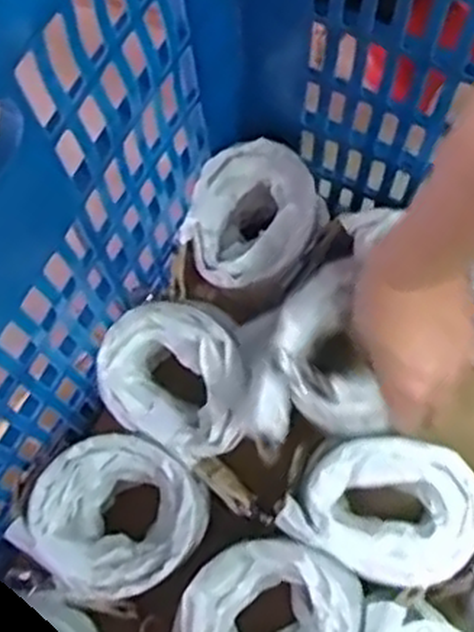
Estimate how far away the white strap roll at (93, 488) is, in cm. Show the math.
Endpoints: (23, 518), (209, 518)
Actual span ≈ 11.2 cm
Span in pixels = 209 − 23 = 186 px
Focal length ≈ 820 px
Distance from the camera = focal length × actual span / span in pixels = 820 × 11.2 / 186 = 49.4 cm
